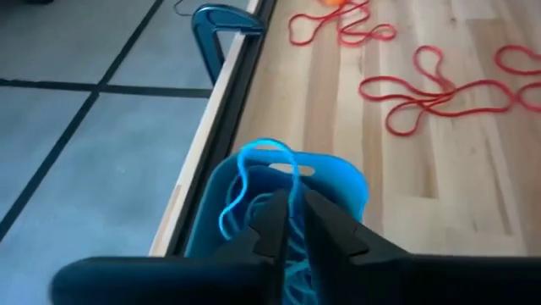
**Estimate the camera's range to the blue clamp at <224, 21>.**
Roughly 13.1 in from the viewpoint.

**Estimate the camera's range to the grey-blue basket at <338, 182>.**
Roughly 7.4 in from the viewpoint.

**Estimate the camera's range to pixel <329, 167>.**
Roughly 7.4 in from the viewpoint.

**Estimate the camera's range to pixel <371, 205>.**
Roughly 8.8 in from the viewpoint.

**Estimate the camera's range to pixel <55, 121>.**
Roughly 62.5 in from the viewpoint.

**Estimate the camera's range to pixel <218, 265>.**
Roughly 1.4 in from the viewpoint.

